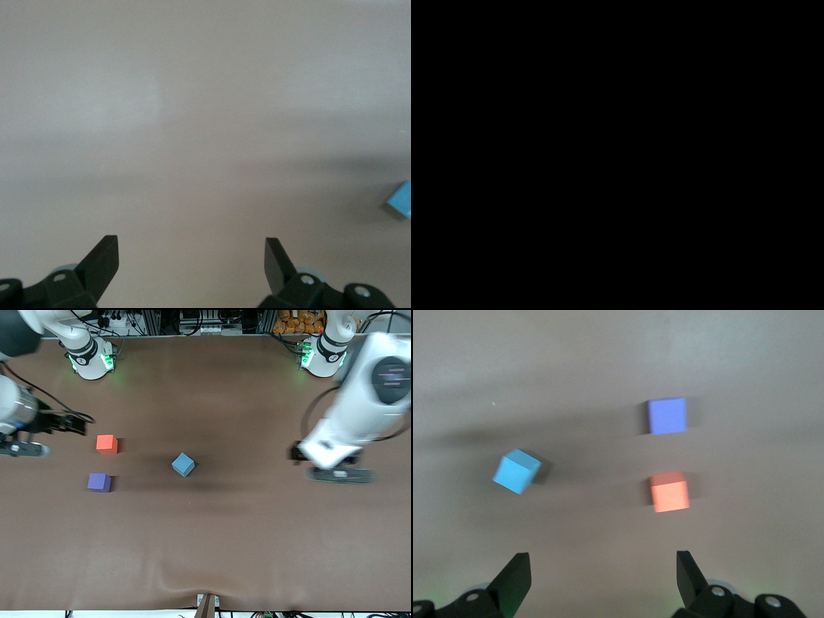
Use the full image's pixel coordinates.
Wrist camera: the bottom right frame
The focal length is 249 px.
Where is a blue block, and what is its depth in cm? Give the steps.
Pixel: (516, 471)
Edge pixels: (507, 488), (525, 453)
Size in pixels = sqrt((525 - 507)**2 + (488 - 453)**2) = 39 px
True size ~ 8.1 cm
Distance from the camera = focal length * true size / size in pixels = 249 * 8.1 / 39 = 51.7 cm
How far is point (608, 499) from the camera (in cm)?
57.6
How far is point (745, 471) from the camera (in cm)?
53.4
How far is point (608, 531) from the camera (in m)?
0.606
